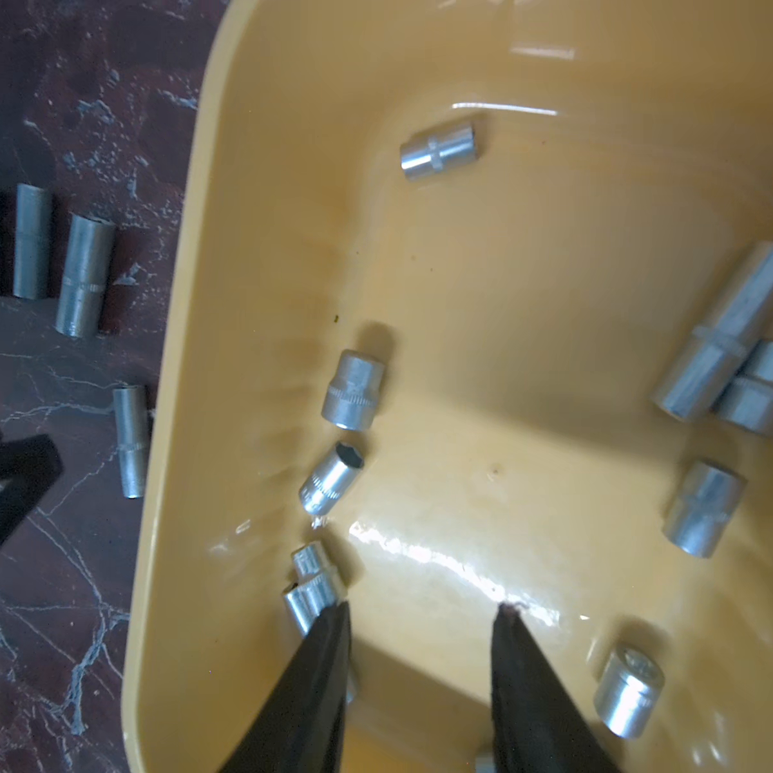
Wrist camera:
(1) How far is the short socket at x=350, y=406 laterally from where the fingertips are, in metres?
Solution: left 0.023
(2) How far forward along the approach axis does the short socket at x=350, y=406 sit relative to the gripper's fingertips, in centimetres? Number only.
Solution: 6.4
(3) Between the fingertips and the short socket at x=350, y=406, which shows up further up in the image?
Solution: the short socket at x=350, y=406
